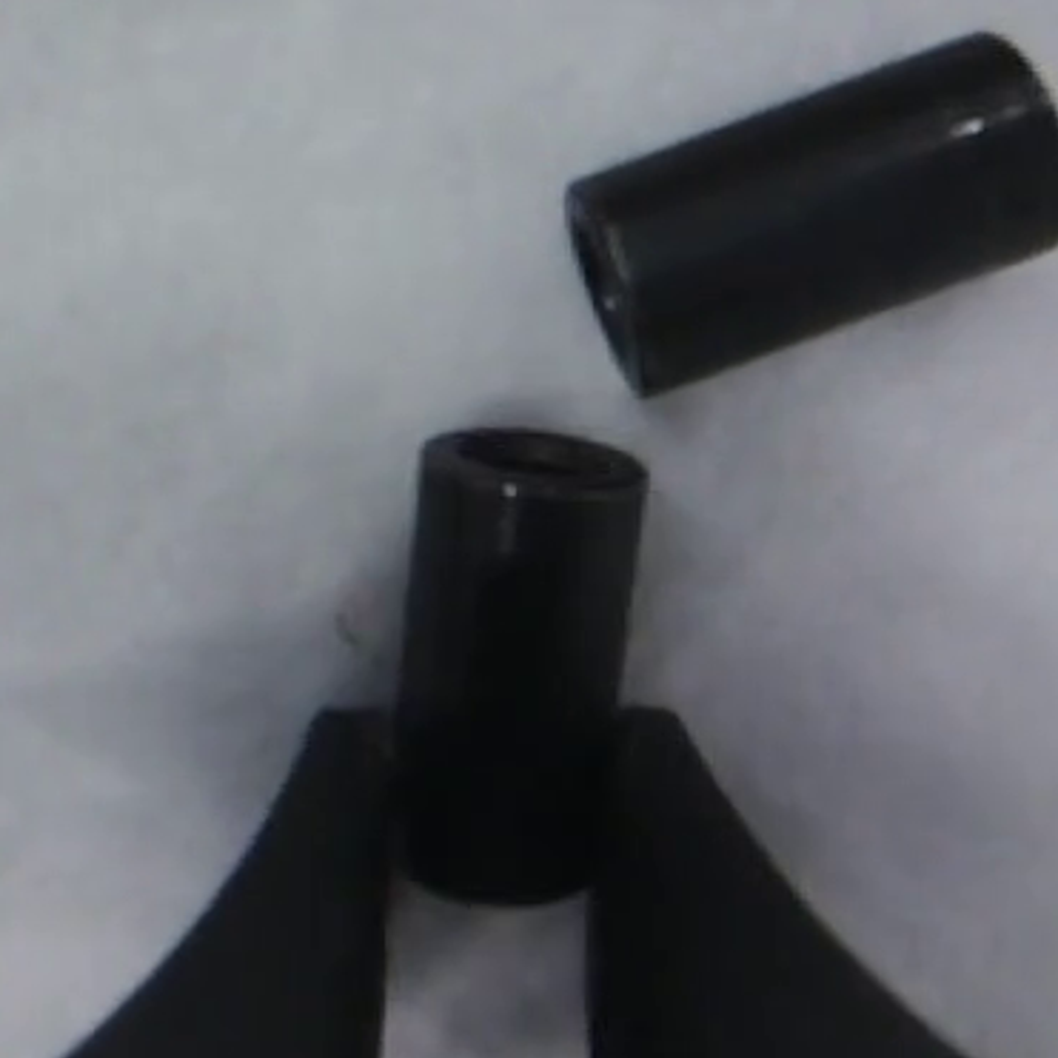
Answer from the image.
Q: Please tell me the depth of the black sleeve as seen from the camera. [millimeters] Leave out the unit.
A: 103
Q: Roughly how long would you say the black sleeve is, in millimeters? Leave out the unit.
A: 37
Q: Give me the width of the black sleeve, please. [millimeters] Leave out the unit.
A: 17
